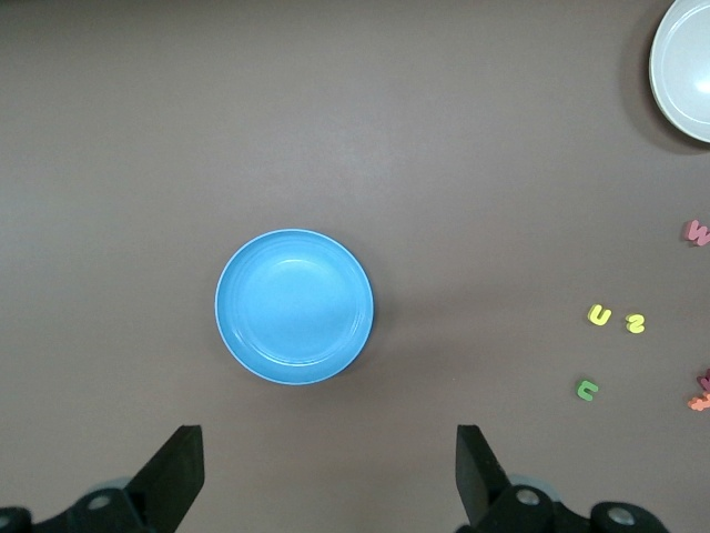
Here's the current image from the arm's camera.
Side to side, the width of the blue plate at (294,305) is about 7.8 in.
